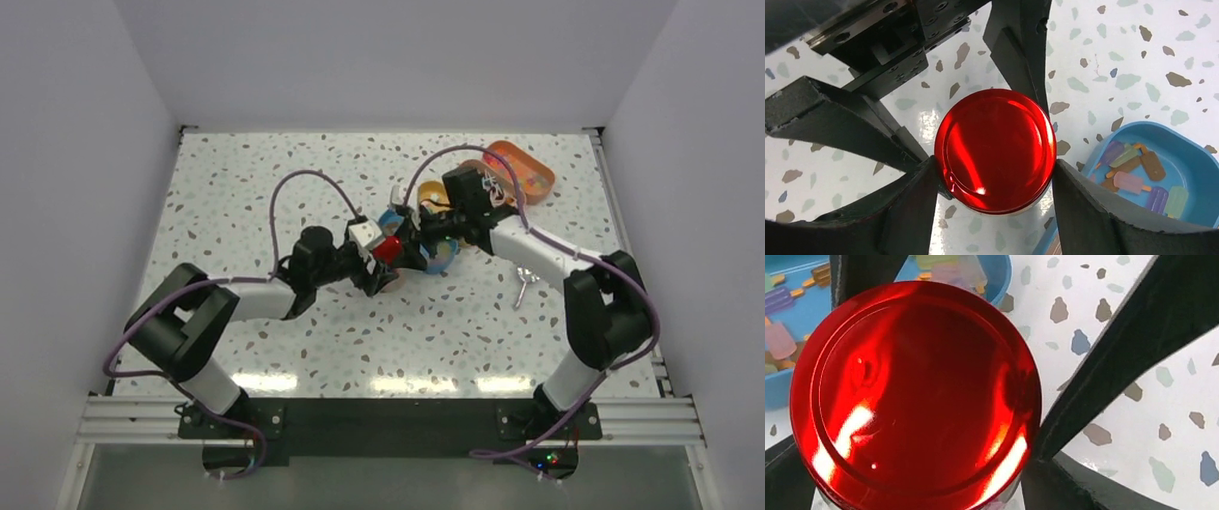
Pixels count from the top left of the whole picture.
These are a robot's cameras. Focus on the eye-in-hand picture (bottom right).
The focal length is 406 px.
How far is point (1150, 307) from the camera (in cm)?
6.8
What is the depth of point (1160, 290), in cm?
6.5
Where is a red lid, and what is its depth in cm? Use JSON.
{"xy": [913, 405], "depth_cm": 9.8}
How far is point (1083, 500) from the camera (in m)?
0.084
